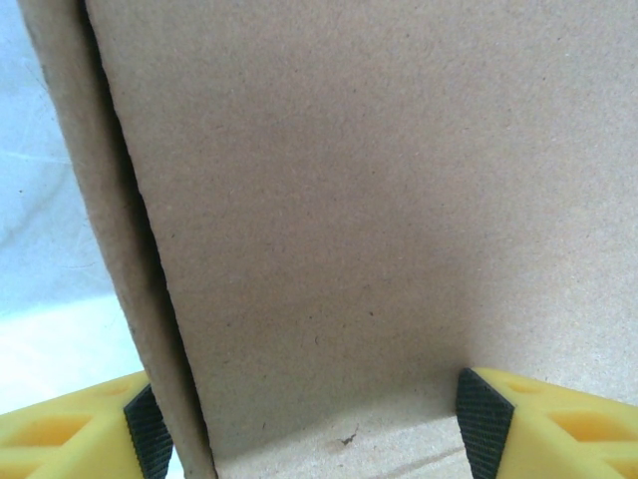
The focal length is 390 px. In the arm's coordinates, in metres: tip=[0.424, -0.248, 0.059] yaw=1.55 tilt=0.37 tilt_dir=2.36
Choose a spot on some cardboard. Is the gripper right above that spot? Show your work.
Cardboard: pixel (389, 190)
Where the gripper would land: (316, 389)
Offset right in the image ≈ 0.009 m
Offset up in the image ≈ 0.047 m
Image right, in the arm's axes = (cos(yaw), sin(yaw)) = (cos(1.55), sin(1.55)) = (0.021, 1.000)
Image up, in the arm's axes = (-sin(yaw), cos(yaw)) = (-1.000, 0.021)
Move = offset right × image right + offset up × image up = 0.009 × (0.021, 1.000) + 0.047 × (-1.000, 0.021) = (-0.047, 0.010) m
Goal = tip + move = (0.424, -0.248) + (-0.047, 0.010) = (0.377, -0.238) m
Length of the move = √((-0.047)² + 0.010²) = 0.048 m
Lined up (within 0.02 m)? 0.048 ≥ 0.02, so no
